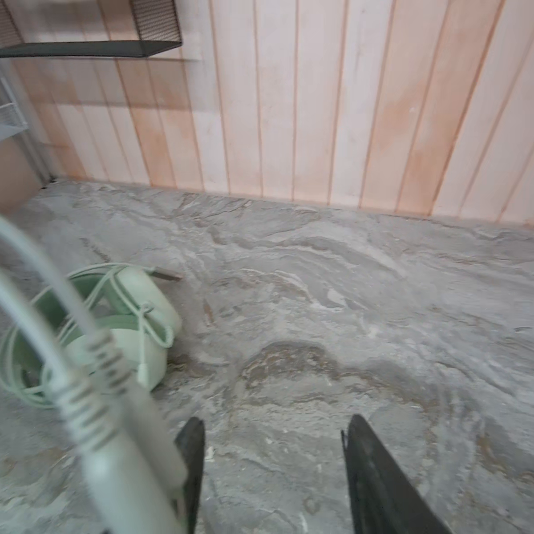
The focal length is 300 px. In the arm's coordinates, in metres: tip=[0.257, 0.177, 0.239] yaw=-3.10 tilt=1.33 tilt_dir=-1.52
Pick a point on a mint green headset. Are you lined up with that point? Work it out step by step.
Mint green headset: pixel (121, 293)
Spot straight below the gripper: below the image
Gap right in the image ≈ -0.167 m
Gap up in the image ≈ 0.183 m
Image right, in the arm's axes = (cos(yaw), sin(yaw)) = (cos(-3.10), sin(-3.10)) = (-0.999, -0.042)
Image up, in the arm's axes = (-sin(yaw), cos(yaw)) = (0.042, -0.999)
Move = gap right * image right + gap up * image up = -0.167 * (-0.999, -0.042) + 0.183 * (0.042, -0.999) = (0.175, -0.176) m
New position = tip + move = (0.257, 0.177) + (0.175, -0.176) = (0.432, 0.001) m
Length of the move = sqrt(0.175^2 + (-0.176)^2) = 0.248 m
Lined up (within 0.02 m)? 0.248 >= 0.02, so no
